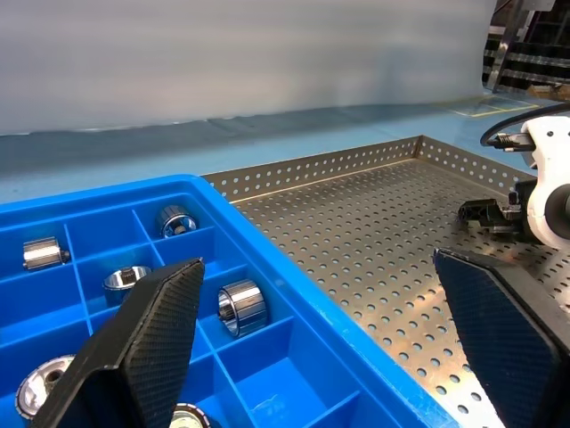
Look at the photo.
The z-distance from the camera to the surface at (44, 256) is 26 cm.
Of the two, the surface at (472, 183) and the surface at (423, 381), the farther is the surface at (472, 183).
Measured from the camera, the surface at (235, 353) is 20 cm away.
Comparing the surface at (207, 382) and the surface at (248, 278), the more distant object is the surface at (248, 278).
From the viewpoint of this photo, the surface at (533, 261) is 37 cm away.
